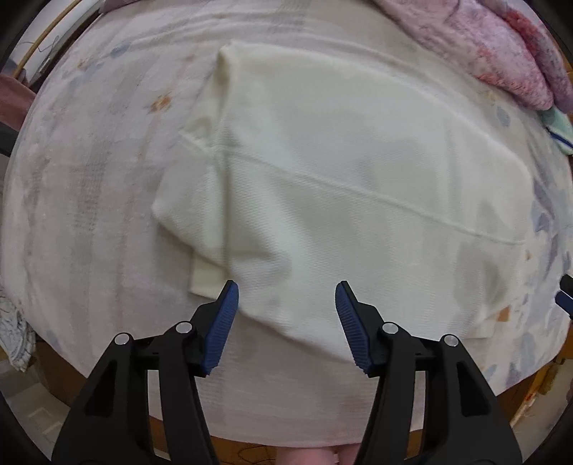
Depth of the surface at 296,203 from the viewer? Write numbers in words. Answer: Two hundred seven millimetres.
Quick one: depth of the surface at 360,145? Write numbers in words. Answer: Two hundred twenty millimetres.
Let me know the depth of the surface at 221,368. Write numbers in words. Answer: Two hundred six millimetres.
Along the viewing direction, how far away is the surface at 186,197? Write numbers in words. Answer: One hundred ninety-two millimetres.
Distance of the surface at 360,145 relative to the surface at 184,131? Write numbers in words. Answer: Two hundred millimetres.
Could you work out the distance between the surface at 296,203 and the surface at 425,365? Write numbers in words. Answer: One hundred seventy-one millimetres.
